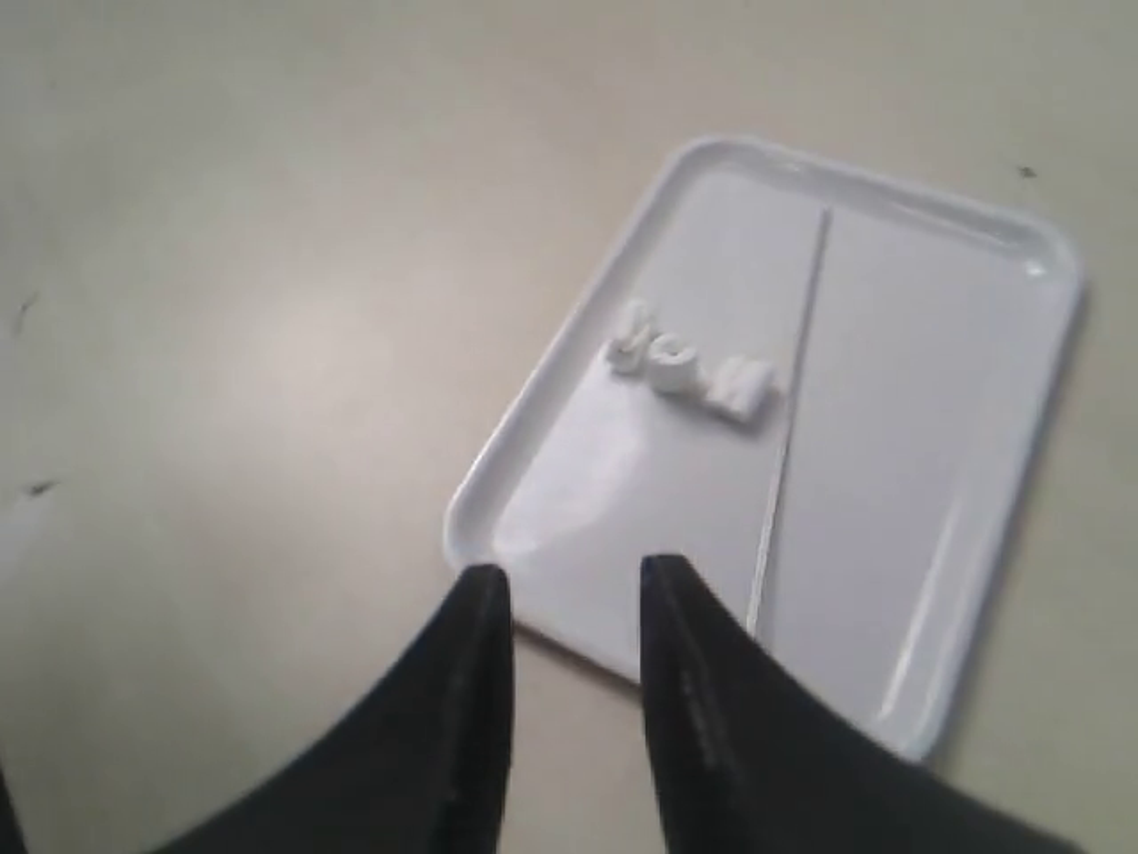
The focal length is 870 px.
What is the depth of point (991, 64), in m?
0.467
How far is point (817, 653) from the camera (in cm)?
31.9
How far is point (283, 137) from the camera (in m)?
0.499
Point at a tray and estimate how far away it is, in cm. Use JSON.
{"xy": [1005, 381], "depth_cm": 36.6}
